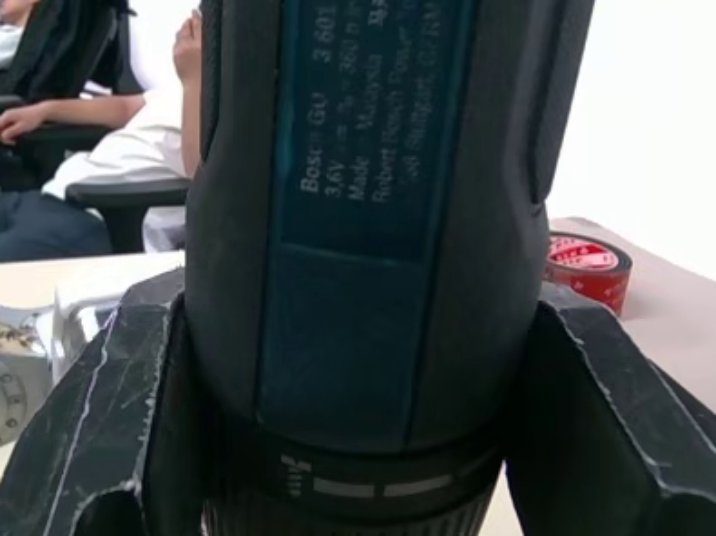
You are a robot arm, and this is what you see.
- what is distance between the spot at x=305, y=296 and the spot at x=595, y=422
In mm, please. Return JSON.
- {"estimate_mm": 28}
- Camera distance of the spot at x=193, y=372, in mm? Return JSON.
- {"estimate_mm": 73}
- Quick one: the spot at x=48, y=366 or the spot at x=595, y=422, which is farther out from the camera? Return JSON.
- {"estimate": "spot at x=48, y=366"}
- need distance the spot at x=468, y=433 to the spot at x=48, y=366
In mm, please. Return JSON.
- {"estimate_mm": 267}
